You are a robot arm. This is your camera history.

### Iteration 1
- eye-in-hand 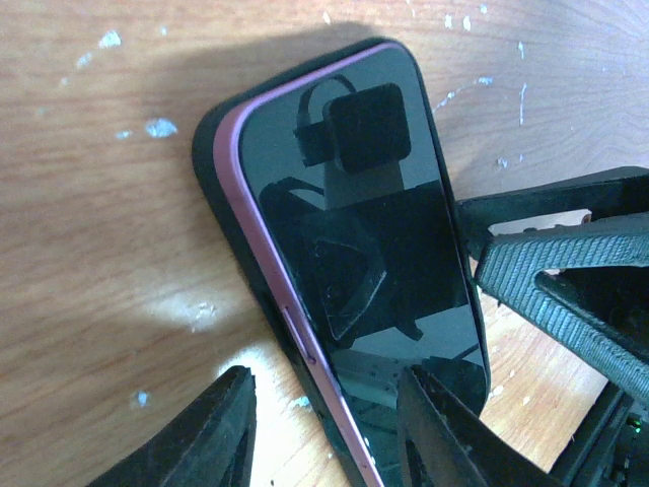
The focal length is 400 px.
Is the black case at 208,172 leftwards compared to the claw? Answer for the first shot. yes

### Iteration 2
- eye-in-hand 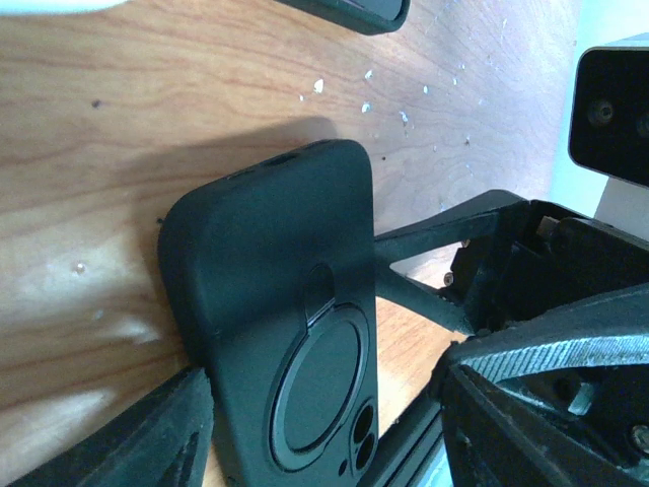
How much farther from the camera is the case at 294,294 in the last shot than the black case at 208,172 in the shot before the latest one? 22 mm
